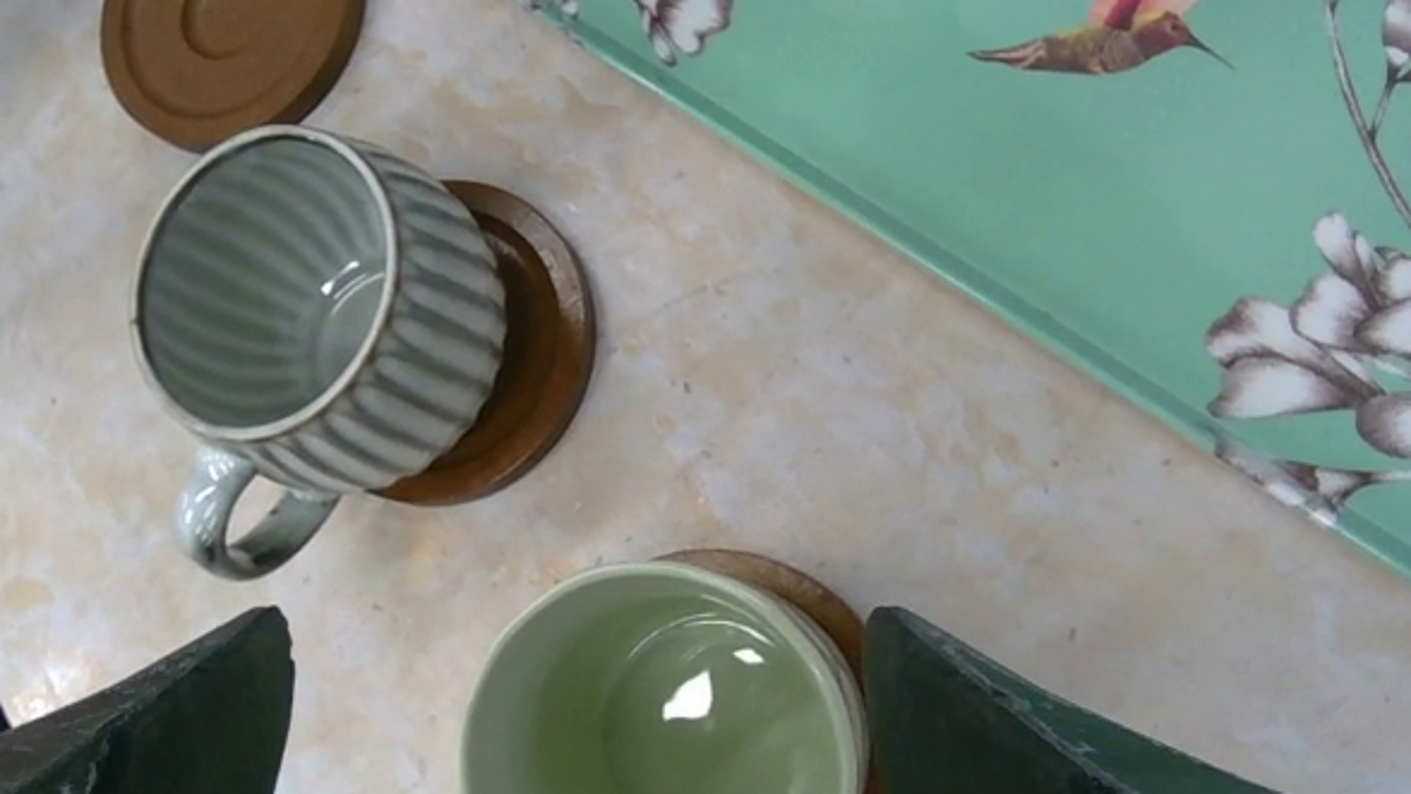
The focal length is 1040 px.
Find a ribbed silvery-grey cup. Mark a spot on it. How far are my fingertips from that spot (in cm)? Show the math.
Where the fingertips would meet: pixel (578, 635), depth ~ 14.9 cm
Ribbed silvery-grey cup: pixel (317, 303), depth ~ 34.1 cm
Ahead = object depth - fingertip depth = 34.1 - 14.9 = 19.2 cm
Right of the fingertips ~ -9.1 cm
Down from the fingertips ~ -8.2 cm
Distance = sqrt(ahead**2 + right**2 + down**2) = sqrt(19.2**2 + (-9.1)**2 + (-8.2)**2) = 22.8 cm
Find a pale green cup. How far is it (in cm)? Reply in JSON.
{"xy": [665, 725], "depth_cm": 30.4}
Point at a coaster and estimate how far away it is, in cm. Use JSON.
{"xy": [233, 3], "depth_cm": 38.9}
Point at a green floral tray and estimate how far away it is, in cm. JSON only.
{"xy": [1229, 130], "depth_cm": 28.5}
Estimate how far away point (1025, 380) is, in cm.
29.7
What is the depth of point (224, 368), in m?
0.31
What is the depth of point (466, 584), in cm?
33.9
